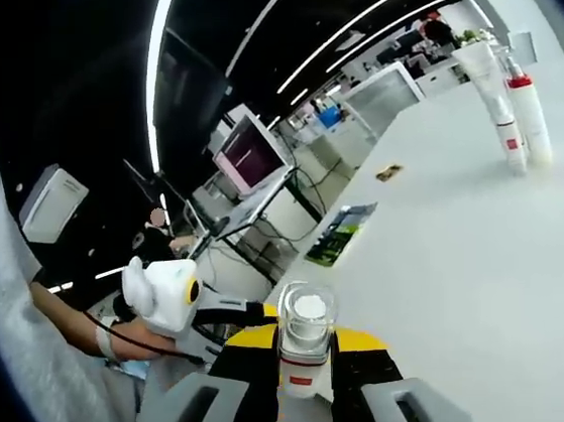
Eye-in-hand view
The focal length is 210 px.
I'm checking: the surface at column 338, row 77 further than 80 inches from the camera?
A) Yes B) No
A
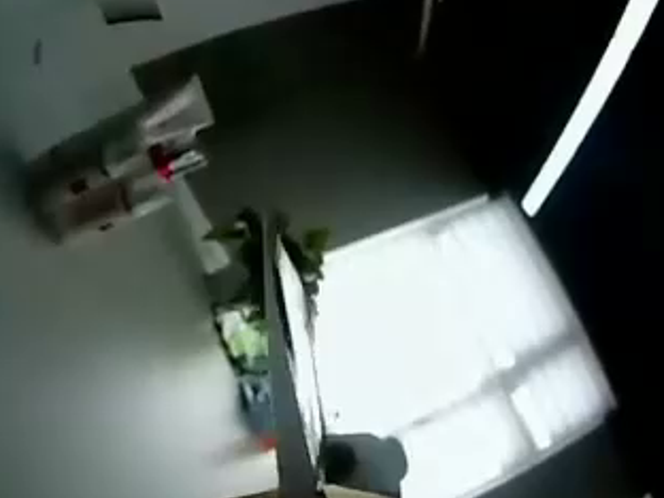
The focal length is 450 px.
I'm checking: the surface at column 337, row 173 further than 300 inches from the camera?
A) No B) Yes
A
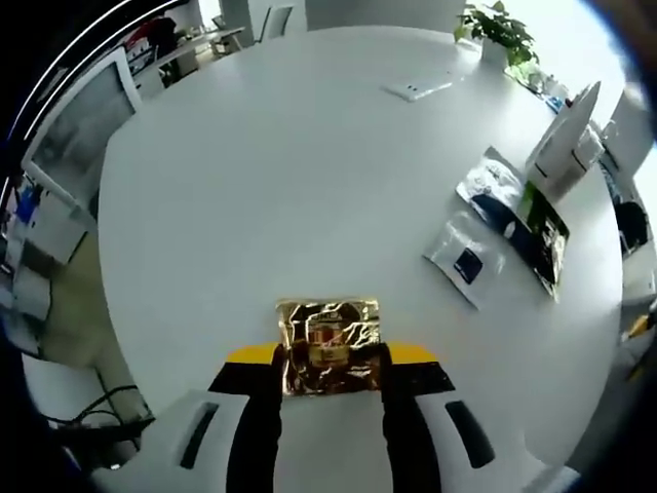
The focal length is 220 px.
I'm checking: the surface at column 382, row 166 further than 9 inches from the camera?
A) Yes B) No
B
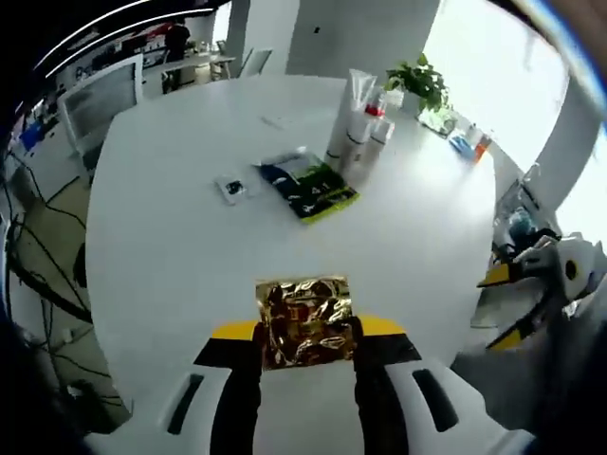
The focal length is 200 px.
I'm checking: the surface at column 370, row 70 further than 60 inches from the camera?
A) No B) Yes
B
